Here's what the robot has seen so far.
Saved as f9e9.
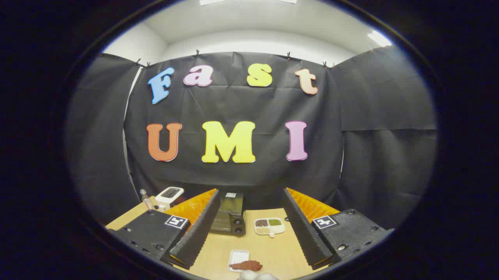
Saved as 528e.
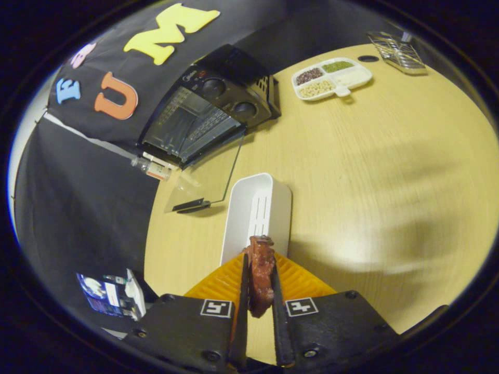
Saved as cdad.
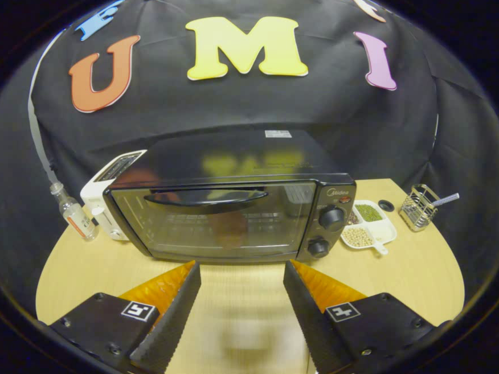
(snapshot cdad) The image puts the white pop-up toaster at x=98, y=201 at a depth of 260 mm.
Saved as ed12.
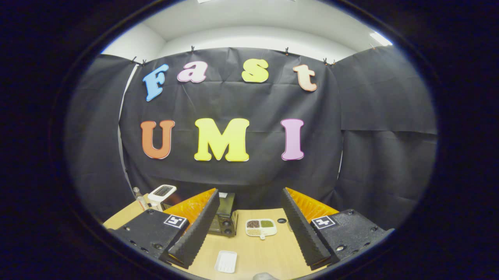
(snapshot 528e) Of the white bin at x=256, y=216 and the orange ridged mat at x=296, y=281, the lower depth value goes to the orange ridged mat.
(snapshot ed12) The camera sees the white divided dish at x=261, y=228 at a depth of 500 mm.
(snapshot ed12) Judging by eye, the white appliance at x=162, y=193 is 527 mm from the camera.
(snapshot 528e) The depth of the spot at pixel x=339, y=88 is 197 mm.
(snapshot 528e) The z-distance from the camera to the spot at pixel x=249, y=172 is 292 mm.
